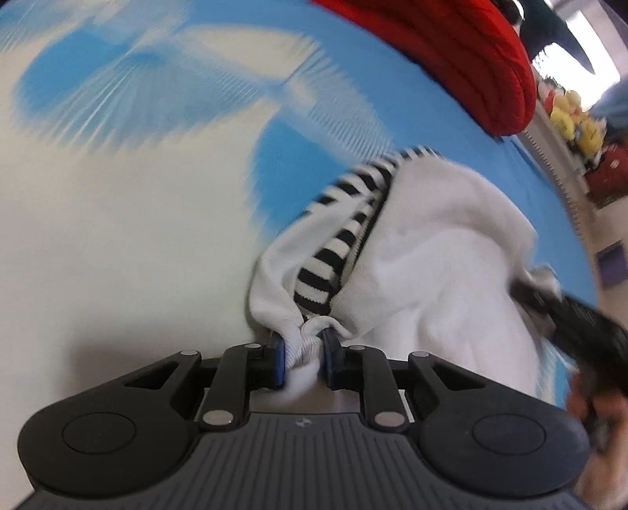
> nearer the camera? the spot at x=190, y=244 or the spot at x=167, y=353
spot at x=167, y=353
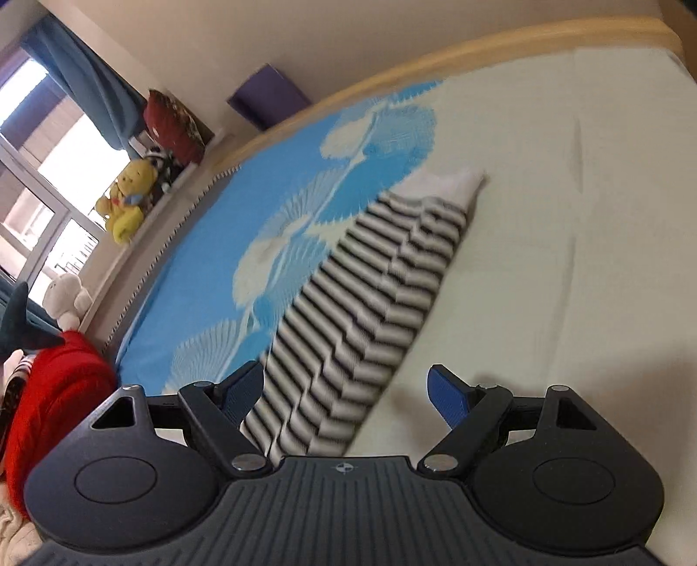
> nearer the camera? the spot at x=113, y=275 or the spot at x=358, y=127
spot at x=358, y=127
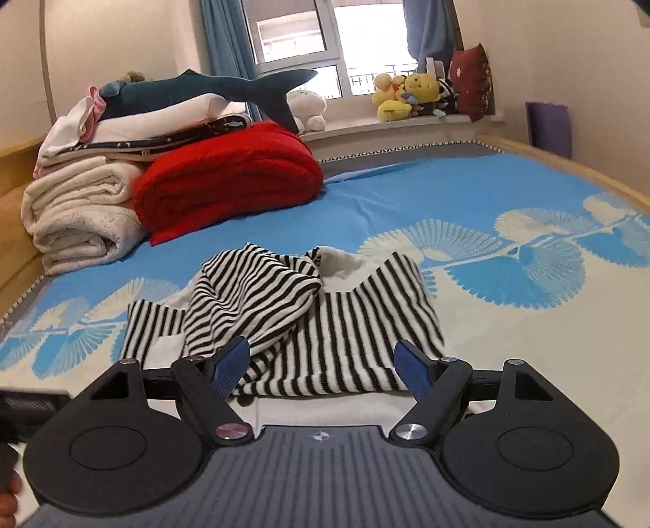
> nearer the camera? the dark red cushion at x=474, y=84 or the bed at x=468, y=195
bed
